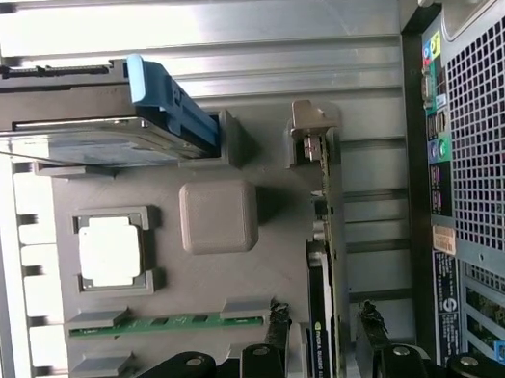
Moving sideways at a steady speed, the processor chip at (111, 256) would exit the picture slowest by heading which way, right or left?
Right
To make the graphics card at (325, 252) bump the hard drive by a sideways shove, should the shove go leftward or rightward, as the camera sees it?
Leftward
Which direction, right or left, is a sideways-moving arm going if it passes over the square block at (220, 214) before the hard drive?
Left
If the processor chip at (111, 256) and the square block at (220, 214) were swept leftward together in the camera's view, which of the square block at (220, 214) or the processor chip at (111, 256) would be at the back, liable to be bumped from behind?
The square block
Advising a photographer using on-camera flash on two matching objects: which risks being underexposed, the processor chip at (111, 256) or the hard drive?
The processor chip
